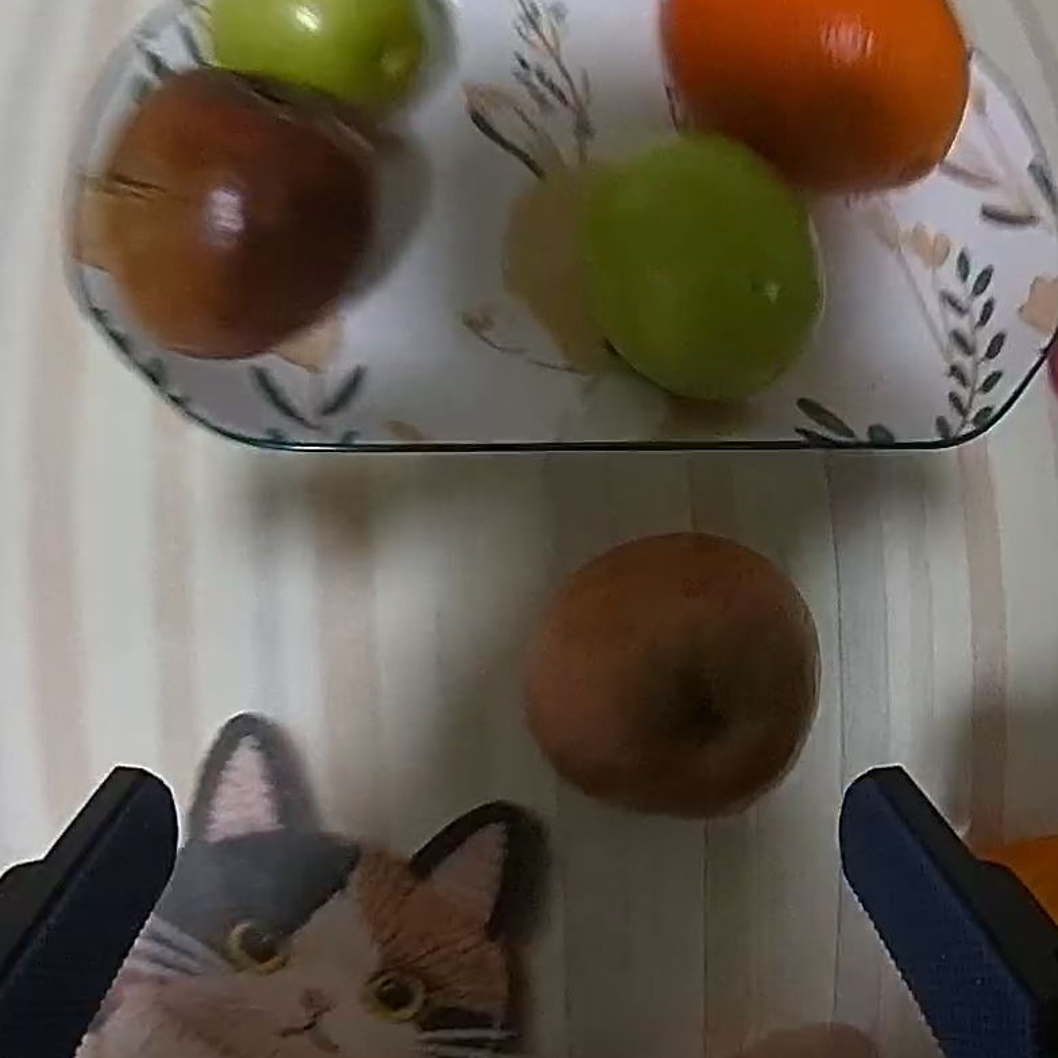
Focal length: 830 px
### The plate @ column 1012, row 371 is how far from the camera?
around 18.7 cm

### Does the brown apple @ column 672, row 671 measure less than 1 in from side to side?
no

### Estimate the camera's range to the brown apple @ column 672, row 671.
around 14.4 cm

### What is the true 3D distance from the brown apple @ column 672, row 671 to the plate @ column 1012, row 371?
around 13.2 cm

